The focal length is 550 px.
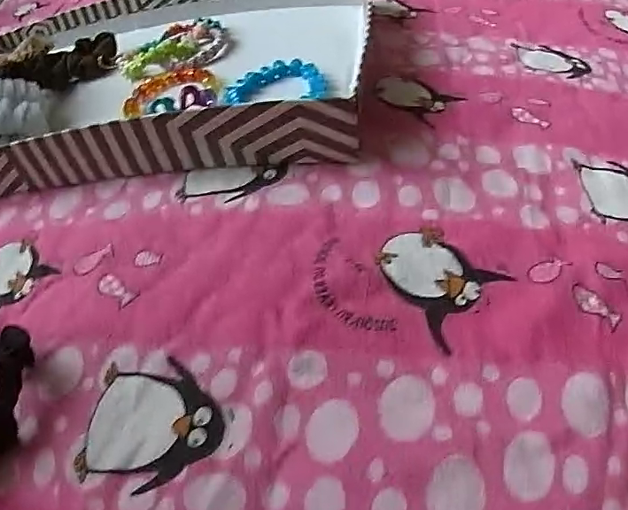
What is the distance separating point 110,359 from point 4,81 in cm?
22.8

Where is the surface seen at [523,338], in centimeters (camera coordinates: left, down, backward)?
(-7.4, 2.6, -18.2)

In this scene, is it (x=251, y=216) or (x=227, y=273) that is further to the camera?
(x=251, y=216)

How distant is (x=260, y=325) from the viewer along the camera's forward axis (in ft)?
0.645

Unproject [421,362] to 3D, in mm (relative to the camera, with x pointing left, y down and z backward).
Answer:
(-36, 35, -179)

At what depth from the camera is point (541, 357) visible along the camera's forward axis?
0.176m

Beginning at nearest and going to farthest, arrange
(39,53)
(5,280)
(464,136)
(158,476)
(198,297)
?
(158,476) < (198,297) < (5,280) < (464,136) < (39,53)

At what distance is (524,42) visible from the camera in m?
0.352

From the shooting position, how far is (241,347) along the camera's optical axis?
0.191 m

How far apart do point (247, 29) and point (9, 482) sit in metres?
0.346

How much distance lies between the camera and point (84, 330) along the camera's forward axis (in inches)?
8.06

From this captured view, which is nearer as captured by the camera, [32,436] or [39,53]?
[32,436]

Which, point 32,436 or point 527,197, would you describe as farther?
point 527,197

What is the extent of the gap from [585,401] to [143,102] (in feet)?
0.948

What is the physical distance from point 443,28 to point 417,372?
289 mm

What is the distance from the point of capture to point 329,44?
0.354 metres

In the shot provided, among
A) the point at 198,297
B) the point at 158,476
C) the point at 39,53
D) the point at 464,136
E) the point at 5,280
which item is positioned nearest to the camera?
the point at 158,476

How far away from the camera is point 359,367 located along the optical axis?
0.590ft

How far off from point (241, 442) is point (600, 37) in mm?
388

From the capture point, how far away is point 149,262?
22.6cm

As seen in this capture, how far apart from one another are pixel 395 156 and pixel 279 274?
0.092m

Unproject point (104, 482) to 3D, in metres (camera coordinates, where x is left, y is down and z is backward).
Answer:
(0.069, 0.072, -0.158)

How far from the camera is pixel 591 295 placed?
0.638ft
